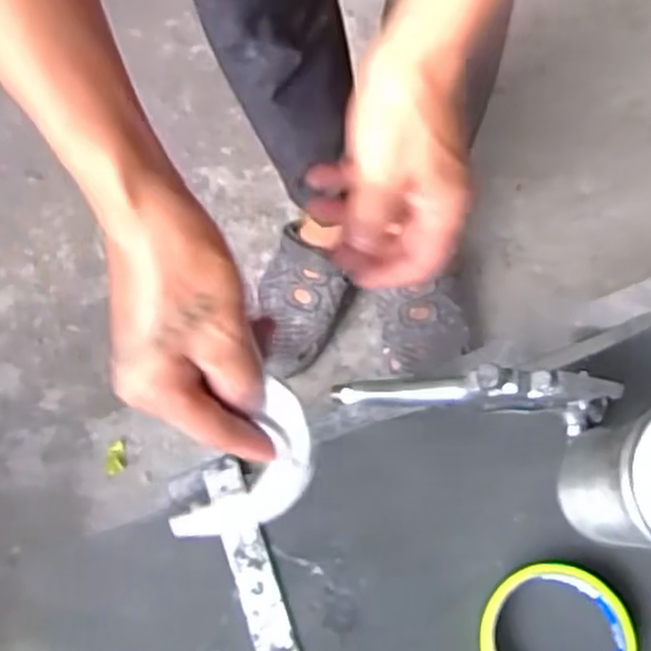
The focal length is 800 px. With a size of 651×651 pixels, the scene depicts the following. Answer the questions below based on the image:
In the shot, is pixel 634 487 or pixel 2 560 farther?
pixel 2 560

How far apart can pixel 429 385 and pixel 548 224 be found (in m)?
0.563

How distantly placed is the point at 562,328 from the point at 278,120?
401mm

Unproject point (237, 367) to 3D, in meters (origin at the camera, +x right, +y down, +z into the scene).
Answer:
(-0.042, 0.020, 0.386)

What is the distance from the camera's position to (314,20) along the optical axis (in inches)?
26.54

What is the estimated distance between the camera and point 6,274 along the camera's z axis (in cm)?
102.1

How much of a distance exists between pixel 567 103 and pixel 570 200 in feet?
0.597

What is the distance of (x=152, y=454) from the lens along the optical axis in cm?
92.0

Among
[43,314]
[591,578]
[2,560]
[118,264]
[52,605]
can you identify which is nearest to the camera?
[118,264]

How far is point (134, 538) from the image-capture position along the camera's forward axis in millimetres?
549

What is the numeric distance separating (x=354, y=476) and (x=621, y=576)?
7.16 inches

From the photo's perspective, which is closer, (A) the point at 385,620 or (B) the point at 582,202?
(A) the point at 385,620

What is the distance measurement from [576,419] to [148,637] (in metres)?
0.315

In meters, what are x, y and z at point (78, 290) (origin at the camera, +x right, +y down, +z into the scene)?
(-0.306, -0.043, 1.003)

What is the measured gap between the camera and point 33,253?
102.6cm

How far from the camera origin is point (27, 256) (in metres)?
1.025

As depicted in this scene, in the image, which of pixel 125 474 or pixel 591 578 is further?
pixel 125 474

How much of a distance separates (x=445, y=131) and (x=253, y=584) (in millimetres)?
306

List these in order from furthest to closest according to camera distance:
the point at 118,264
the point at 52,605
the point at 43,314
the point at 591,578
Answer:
the point at 43,314, the point at 52,605, the point at 591,578, the point at 118,264

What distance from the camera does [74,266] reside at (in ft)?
3.322

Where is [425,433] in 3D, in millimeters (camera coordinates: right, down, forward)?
(69, 74, 545)

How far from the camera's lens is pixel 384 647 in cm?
49.9

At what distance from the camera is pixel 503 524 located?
0.517 m
